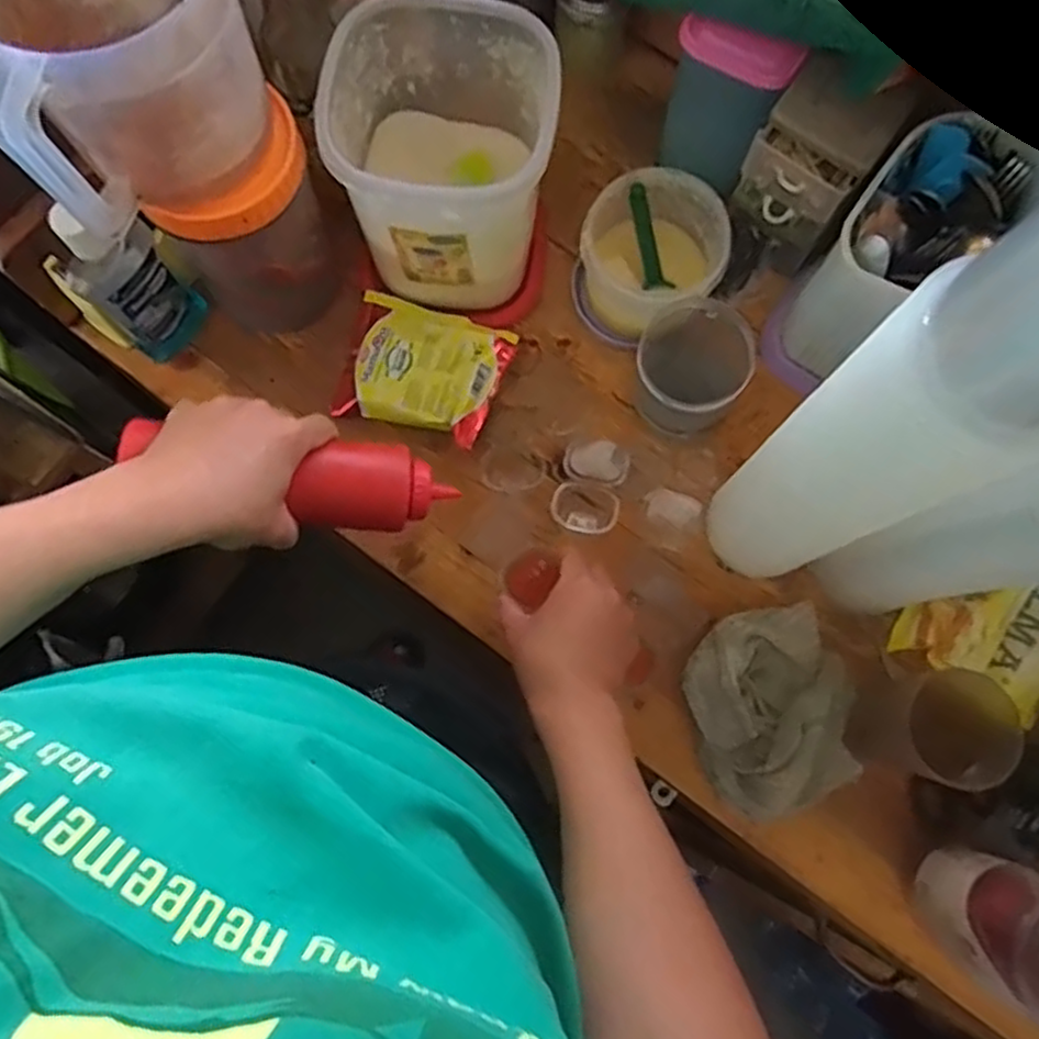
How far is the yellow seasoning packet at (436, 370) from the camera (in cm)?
65.7
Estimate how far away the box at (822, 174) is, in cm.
63.7
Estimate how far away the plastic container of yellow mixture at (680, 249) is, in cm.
64.3
